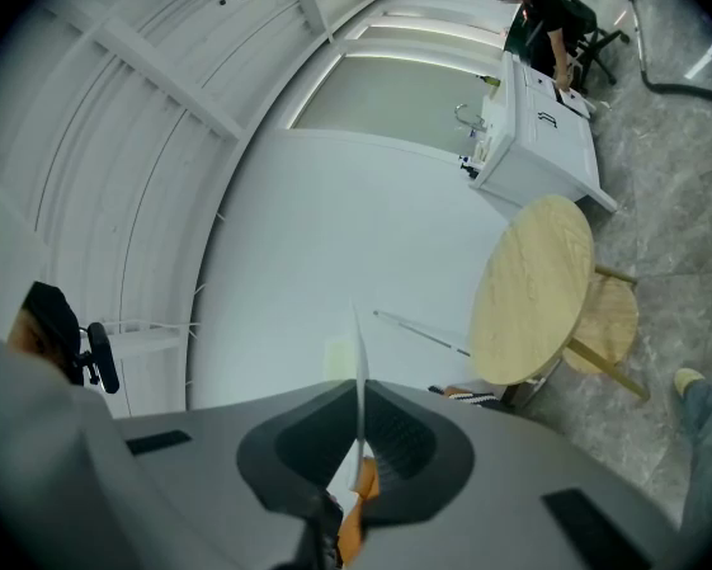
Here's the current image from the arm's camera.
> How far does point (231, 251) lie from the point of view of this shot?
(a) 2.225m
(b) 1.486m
b
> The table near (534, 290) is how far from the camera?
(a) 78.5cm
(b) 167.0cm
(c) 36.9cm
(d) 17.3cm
c
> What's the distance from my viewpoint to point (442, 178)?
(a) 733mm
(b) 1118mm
b
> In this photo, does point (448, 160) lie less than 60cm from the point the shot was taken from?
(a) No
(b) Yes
a
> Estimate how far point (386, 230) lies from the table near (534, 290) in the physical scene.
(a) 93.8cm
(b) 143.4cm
a
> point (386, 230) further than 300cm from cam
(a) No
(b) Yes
a
